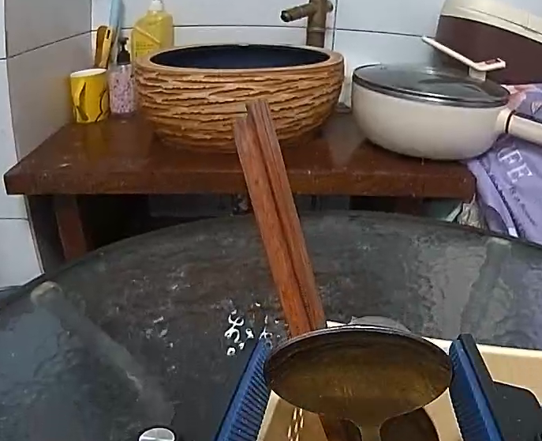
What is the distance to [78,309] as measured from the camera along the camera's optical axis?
1.420 feet

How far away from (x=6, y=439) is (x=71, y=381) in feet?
0.251

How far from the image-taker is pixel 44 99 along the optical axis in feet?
2.900

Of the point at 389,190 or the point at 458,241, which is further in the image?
the point at 389,190

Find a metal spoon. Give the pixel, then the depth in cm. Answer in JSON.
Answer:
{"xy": [359, 378], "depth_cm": 11.4}

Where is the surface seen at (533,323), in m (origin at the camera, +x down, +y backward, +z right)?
(0.100, -0.405, 0.247)

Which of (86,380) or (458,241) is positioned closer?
(86,380)

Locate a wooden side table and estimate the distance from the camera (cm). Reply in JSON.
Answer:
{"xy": [221, 165], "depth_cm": 76.0}

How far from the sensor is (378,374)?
0.113m

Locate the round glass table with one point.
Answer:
(110, 347)

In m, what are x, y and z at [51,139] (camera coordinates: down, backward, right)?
(-0.159, -0.903, -0.450)

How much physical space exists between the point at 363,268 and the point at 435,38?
814mm

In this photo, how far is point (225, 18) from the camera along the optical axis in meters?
1.070

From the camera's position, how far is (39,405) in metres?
0.326

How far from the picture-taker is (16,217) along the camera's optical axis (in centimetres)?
85.0

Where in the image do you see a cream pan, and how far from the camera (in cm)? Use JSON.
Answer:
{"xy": [426, 110], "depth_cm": 71.0}

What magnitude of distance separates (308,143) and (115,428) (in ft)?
2.087

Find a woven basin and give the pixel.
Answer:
(241, 94)

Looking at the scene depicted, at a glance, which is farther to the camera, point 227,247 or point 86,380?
point 227,247

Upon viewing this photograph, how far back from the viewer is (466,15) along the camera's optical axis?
2.825 feet

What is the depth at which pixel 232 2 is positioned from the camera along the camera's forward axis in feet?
3.450

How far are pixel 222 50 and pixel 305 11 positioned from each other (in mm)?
198
